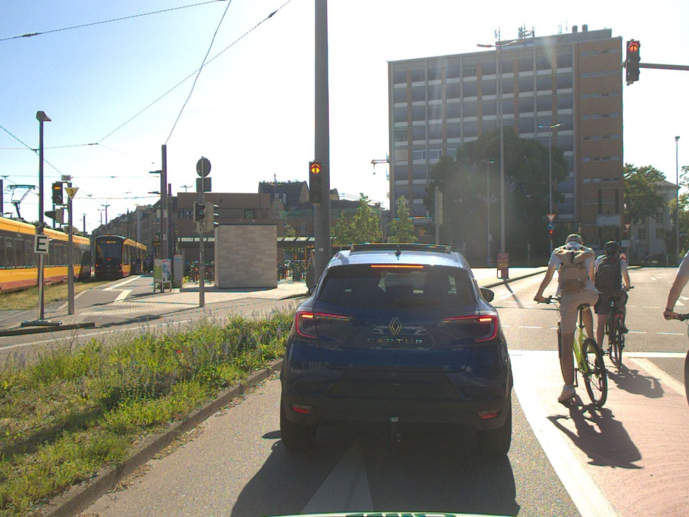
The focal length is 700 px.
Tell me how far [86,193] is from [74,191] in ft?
1.02

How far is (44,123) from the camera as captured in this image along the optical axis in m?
16.1

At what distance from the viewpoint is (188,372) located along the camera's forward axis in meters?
8.04

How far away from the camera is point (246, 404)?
717 centimetres

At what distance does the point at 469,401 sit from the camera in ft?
16.1

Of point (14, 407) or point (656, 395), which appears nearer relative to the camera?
point (14, 407)

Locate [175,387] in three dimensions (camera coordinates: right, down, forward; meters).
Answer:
(-1.71, 1.25, 7.09)

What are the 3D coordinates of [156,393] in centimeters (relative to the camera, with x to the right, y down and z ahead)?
(-183, 125, 684)

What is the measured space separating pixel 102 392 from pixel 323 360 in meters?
2.55

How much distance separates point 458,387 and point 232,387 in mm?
3330

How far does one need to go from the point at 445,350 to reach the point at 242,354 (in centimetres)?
457

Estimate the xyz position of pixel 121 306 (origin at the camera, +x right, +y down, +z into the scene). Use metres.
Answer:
(-7.00, 1.45, 22.06)

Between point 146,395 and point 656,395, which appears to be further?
point 656,395

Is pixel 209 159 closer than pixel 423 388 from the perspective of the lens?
No

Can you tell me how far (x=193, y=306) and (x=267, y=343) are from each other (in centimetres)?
1281

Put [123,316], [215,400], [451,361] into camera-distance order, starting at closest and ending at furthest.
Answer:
1. [451,361]
2. [215,400]
3. [123,316]

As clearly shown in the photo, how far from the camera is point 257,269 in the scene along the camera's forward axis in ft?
107

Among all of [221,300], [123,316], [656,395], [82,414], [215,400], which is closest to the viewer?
[82,414]

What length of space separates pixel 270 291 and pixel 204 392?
2189 cm

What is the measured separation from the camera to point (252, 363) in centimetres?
868

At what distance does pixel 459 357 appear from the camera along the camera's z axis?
16.0 feet

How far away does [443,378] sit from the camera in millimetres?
4966

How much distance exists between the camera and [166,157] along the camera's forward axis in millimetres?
37061
